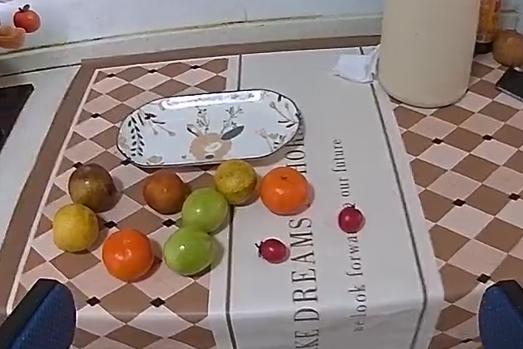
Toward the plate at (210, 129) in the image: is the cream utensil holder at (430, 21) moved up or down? down
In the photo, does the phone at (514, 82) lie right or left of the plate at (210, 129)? right
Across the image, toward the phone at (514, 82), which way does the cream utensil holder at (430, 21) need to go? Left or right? right
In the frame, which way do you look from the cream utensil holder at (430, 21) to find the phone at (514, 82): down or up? down
